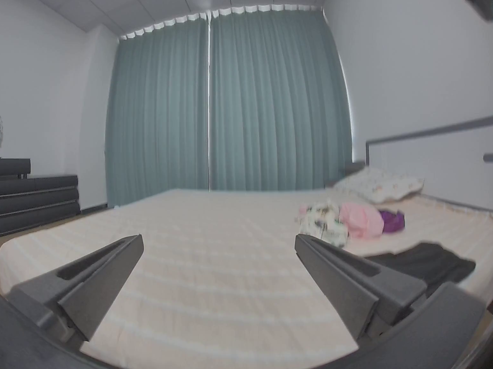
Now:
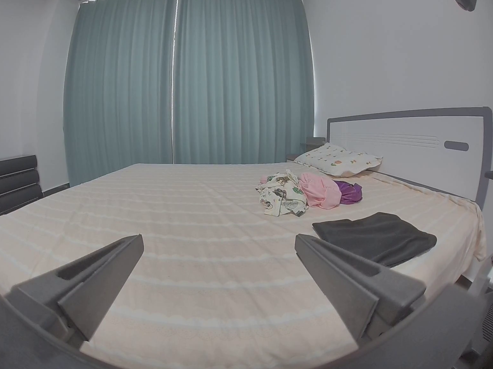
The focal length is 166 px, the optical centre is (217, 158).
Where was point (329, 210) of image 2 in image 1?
[371, 242]
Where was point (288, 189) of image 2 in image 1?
[329, 220]
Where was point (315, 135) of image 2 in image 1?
[354, 159]
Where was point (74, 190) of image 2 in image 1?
[114, 213]
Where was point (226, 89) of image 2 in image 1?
[260, 116]
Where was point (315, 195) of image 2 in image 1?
[357, 226]
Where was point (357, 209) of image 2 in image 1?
[400, 238]
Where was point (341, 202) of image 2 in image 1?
[383, 232]
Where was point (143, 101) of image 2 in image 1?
[181, 130]
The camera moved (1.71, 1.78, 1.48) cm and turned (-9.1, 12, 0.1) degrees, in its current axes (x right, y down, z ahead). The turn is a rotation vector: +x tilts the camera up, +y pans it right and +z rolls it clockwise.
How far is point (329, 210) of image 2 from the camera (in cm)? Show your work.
Match in image 1: (371, 242)
Lens distortion: too large to triangulate
Estimated depth ≈ 52.6 cm
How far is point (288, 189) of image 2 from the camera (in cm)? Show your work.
Match in image 1: (329, 220)
Lens distortion: too large to triangulate
Estimated depth ≈ 59.2 cm
